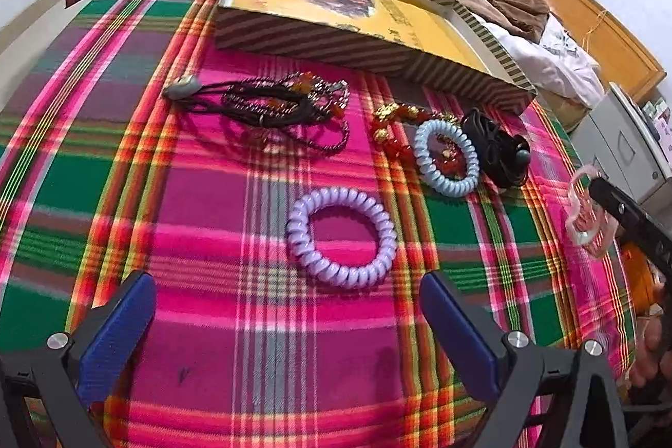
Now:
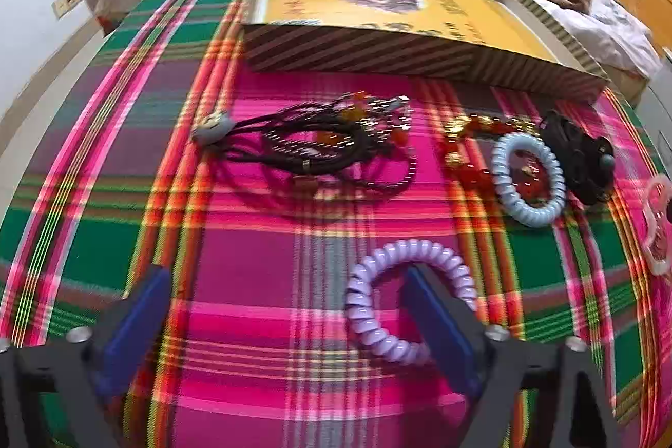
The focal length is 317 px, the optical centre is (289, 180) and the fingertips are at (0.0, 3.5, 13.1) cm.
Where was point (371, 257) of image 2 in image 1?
[309, 195]
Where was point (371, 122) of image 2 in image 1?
[315, 97]
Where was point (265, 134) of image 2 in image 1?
[227, 96]
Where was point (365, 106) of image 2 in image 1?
[311, 85]
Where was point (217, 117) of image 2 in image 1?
[188, 77]
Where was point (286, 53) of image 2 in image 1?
[248, 35]
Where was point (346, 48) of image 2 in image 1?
[300, 38]
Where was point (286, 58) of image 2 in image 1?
[247, 40]
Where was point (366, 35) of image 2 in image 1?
[319, 29]
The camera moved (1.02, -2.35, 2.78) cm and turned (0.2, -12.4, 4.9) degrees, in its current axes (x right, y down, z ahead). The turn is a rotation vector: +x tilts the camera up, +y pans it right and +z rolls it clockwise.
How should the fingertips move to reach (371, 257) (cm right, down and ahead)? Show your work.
Same point in image 1: (309, 195)
Lens distortion: small
Without the rotation = (309, 195) rotated by (-0.2, 12.4, -4.9) degrees = (381, 192)
Shift in y = 192 − 257 = -65 px
Pixels from centre = 192 − 180 = 12 px
Depth = (focal length × move down − pixels from centre × move ahead) ÷ shift = (317 × (-2.35) − 12 × 2.78) ÷ (-65) = (-744.95 − 33.36) ÷ (-65) = -778.31 ÷ (-65) = 12.0 cm
Right of the camera ≈ 3.3 cm
Down from the camera ≈ 3.1 cm
From the fingertips = (right, down, depth) − fingertips = (3.3, 3.1, 12.0) − (0.0, 3.5, 13.1) = (3.3, -0.4, -1.1) cm
Would the fingertips close on that exact spot? maybe
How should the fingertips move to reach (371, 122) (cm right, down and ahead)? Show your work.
Same point in image 1: (315, 97)
Lens distortion: small
Without the rotation = (315, 97) rotated by (-0.2, 12.4, -4.9) degrees = (379, 90)
Shift in y = 90 − 122 = -32 px
Pixels from centre = 90 − 180 = -90 px
Depth = (focal length × move down − pixels from centre × move ahead) ÷ shift = (317 × (-2.35) − (-90) × 2.78) ÷ (-32) = (-744.95 − (-250.2)) ÷ (-32) = -494.75 ÷ (-32) = 15.5 cm
Right of the camera ≈ 4.2 cm
Down from the camera ≈ -2.9 cm
From the fingertips = (right, down, depth) − fingertips = (4.2, -2.9, 15.5) − (0.0, 3.5, 13.1) = (4.2, -6.4, 2.4) cm
Would the fingertips close on that exact spot? no
